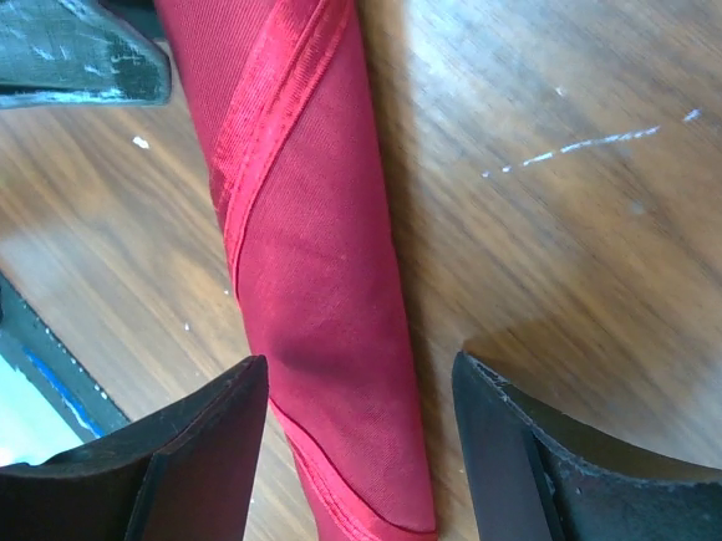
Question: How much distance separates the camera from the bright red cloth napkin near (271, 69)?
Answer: Estimated at 11.2 cm.

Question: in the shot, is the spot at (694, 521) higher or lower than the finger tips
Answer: The spot at (694, 521) is lower in the shot.

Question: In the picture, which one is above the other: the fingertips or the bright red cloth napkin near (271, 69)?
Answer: In the picture, the bright red cloth napkin near (271, 69) is above the fingertips.

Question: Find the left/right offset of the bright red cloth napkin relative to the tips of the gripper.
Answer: That's 2.0 cm left.

